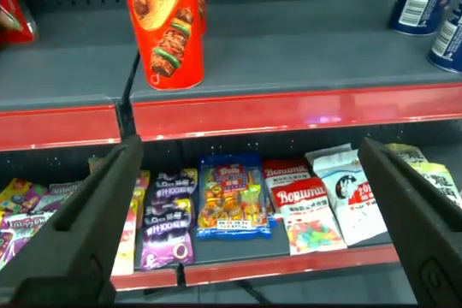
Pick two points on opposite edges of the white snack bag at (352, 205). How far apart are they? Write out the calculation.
True size ≈ 20.8 cm
Endpoints: (333, 155), (365, 239)
Size in pixels = √((365 − 333)² + (239 − 155)²) = 90 px
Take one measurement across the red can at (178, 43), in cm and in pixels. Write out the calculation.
True size ≈ 6.0 cm
Endpoints: (139, 45), (202, 43)
Size in pixels = √((202 − 139)² + (45 − 43)²) = 63 px
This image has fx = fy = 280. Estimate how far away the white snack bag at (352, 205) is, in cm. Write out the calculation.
Depth = focal length × true size ÷ size in pixels = 280 × 20.8 ÷ 90 = 64.7 cm
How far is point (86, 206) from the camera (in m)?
0.09
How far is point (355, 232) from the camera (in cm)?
62.0
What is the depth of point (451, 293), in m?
0.07
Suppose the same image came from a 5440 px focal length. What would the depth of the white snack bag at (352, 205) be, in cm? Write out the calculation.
Depth = focal length × true size ÷ size in pixels = 5440 × 20.8 ÷ 90 = 1257.2 cm
